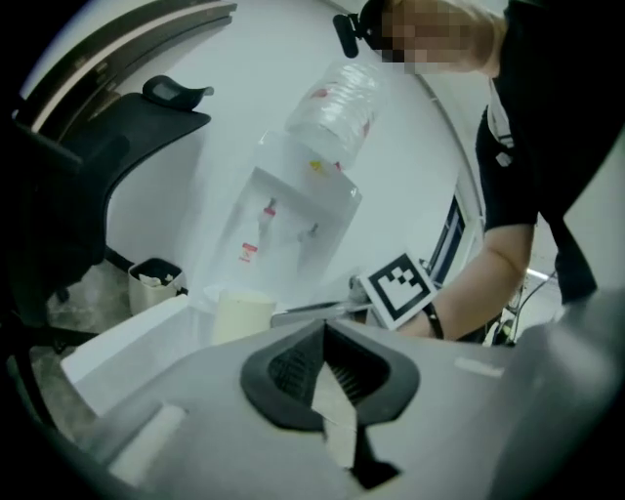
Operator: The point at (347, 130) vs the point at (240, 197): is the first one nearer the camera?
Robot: No.
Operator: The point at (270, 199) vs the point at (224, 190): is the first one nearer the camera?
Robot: Yes.
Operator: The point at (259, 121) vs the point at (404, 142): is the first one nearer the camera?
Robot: Yes.
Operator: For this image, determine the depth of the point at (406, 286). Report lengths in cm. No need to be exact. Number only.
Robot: 13
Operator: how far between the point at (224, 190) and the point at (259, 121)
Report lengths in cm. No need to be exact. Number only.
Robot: 43
